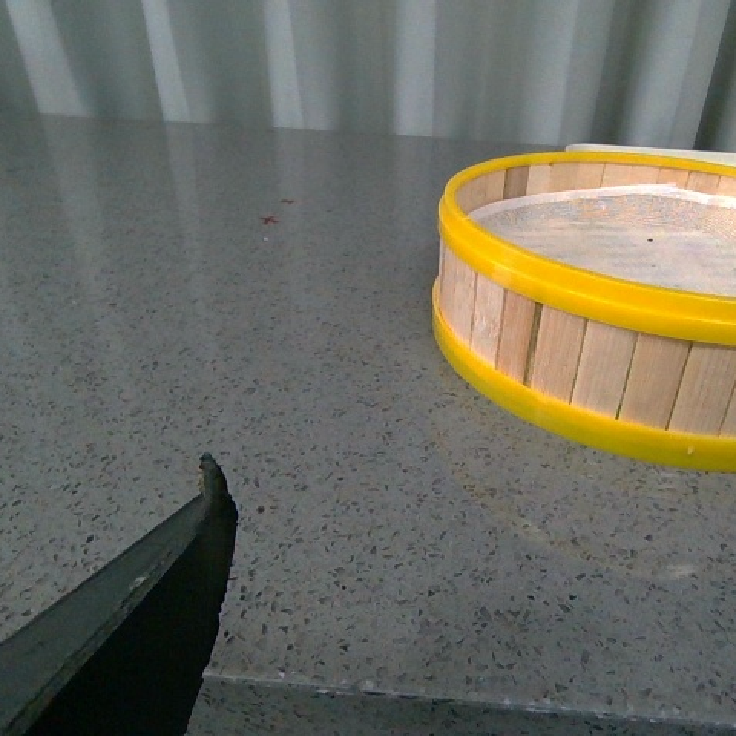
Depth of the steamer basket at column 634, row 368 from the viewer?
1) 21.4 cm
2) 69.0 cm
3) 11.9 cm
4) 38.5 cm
1)

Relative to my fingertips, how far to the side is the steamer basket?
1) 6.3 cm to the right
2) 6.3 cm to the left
1)

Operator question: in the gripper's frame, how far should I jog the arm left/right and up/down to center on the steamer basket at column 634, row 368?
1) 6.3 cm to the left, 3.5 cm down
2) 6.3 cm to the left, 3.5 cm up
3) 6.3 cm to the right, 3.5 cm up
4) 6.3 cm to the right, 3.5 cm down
4)

